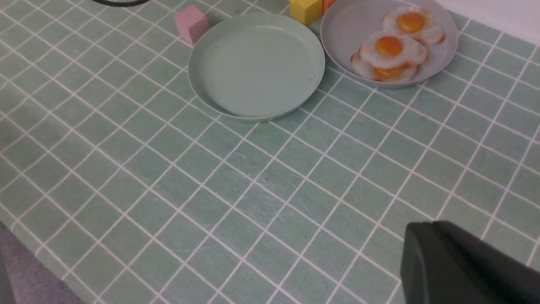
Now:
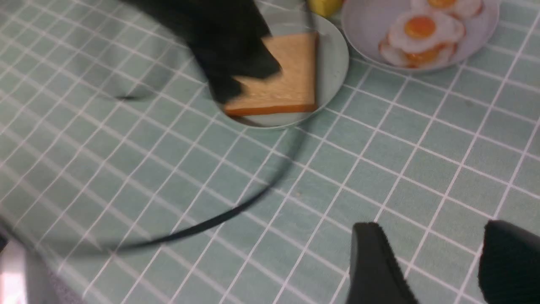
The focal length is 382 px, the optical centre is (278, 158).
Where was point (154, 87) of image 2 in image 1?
[132, 65]
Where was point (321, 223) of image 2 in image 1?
[283, 208]
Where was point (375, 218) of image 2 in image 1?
[332, 210]
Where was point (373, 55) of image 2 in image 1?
[346, 65]
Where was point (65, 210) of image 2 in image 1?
[24, 171]
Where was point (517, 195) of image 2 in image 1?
[457, 203]
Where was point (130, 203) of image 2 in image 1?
[96, 172]
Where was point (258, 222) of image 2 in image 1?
[223, 201]
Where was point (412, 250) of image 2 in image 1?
[362, 240]
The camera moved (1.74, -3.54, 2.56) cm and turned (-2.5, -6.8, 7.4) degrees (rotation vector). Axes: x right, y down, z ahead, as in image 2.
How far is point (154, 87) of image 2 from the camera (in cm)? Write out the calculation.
Same point in image 1: (132, 65)
Lens distortion: small
Without the rotation = (132, 65) rotated by (2.5, 6.8, -7.4) degrees = (169, 67)
Disparity in y = 67 - 87 = -20 px
Pixels from centre = 67 - 158 = -91 px
Depth = (focal length * move down - pixels from centre * move ahead) / disparity = (382 * (-3.54) - (-91) * 2.56) / (-20) = (-1352.28 - (-232.96)) / (-20) = -1119.32 / (-20) = 56.0 cm
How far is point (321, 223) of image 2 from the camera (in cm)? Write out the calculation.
Same point in image 1: (283, 208)
Lens distortion: small
Without the rotation = (283, 208) rotated by (2.5, 6.8, -7.4) degrees = (334, 188)
Disparity in y = 188 - 223 = -35 px
Pixels from centre = 188 - 158 = 30 px
Depth = (focal length * move down - pixels from centre * move ahead) / disparity = (382 * (-3.54) - 30 * 2.56) / (-35) = (-1352.28 - 76.8) / (-35) = -1429.08 / (-35) = 40.8 cm
